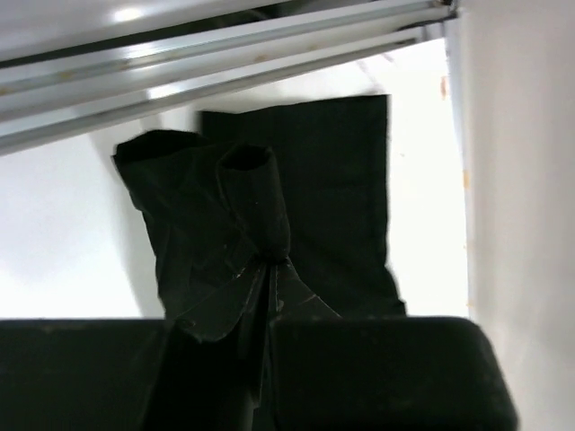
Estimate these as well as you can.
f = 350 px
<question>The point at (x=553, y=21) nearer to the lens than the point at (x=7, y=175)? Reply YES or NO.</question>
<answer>NO</answer>
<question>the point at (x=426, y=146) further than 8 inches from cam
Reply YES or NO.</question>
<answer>YES</answer>
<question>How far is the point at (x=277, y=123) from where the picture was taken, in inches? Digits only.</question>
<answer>13</answer>
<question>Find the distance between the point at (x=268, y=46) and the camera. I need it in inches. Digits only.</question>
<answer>13</answer>
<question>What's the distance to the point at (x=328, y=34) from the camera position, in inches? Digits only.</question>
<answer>14</answer>
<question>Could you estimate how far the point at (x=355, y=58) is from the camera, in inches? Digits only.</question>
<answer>14</answer>
